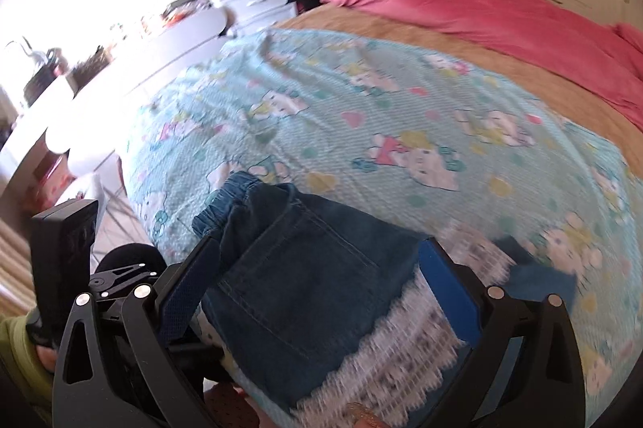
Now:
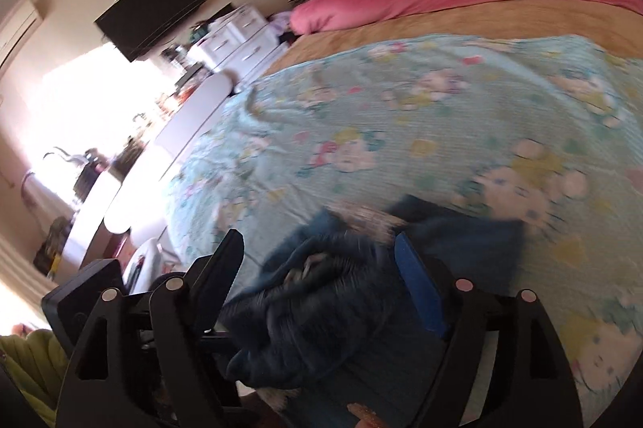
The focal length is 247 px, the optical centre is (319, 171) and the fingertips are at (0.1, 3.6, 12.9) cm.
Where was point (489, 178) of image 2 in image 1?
[551, 236]
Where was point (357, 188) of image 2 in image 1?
[438, 208]
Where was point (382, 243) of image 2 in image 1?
[494, 278]
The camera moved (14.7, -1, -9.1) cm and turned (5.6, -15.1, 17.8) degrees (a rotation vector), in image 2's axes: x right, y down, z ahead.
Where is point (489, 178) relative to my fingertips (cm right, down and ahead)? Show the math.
In image 1: (551, 236)
Lens distortion: too large to triangulate
Depth ≈ 18.8 cm
Right of the camera ≈ 15.7 cm
Down from the camera ≈ 0.6 cm
Offset = (right, down, depth) − fingertips = (15.7, 0.6, 18.8) − (0.1, 3.6, 12.9) = (15.6, -3.0, 5.9) cm
Between the fingers? no
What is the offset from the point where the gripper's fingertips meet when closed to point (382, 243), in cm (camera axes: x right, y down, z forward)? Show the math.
In image 1: (494, 278)
Lens distortion: too large to triangulate
Depth ≈ 18.3 cm
Right of the camera ≈ 4.9 cm
Down from the camera ≈ 5.7 cm
Offset = (right, down, depth) − fingertips = (4.9, 5.7, 18.3) − (0.1, 3.6, 12.9) = (4.8, 2.1, 5.4) cm
Between the fingers? no
